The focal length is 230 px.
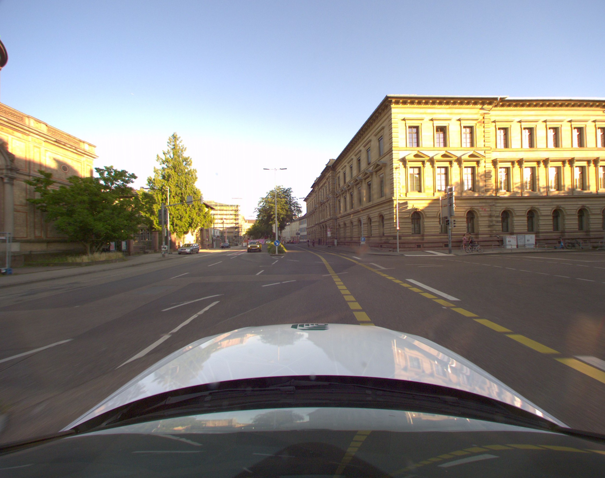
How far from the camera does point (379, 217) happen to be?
27936 millimetres

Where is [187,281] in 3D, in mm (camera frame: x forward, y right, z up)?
(8901, -4675, -1715)

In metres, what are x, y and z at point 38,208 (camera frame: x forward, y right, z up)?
(15.78, -18.68, 2.03)

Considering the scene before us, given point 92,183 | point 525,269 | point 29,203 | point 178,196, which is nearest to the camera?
point 525,269

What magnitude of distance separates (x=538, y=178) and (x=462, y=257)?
59.3ft

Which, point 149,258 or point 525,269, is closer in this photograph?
point 525,269

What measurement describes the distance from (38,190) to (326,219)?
4350 centimetres

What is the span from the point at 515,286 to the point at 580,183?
33.1m

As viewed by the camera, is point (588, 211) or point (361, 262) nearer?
point (361, 262)

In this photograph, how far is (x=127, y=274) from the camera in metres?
12.3

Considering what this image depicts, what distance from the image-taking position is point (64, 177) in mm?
18685

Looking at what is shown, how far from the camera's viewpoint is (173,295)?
6685mm

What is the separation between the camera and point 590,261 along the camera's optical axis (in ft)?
42.6

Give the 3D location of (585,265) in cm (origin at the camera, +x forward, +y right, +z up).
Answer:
(1130, 1388, -140)

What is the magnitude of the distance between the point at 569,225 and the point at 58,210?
47421 mm

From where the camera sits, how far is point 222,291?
695 cm

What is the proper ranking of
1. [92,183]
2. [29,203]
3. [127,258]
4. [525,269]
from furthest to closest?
[127,258]
[92,183]
[29,203]
[525,269]

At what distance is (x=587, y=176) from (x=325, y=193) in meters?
38.9

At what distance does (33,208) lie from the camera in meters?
16.3

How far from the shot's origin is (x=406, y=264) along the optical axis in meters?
13.5

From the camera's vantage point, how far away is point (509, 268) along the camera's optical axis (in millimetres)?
10953

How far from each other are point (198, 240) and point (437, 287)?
50199 millimetres

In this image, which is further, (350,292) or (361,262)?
(361,262)
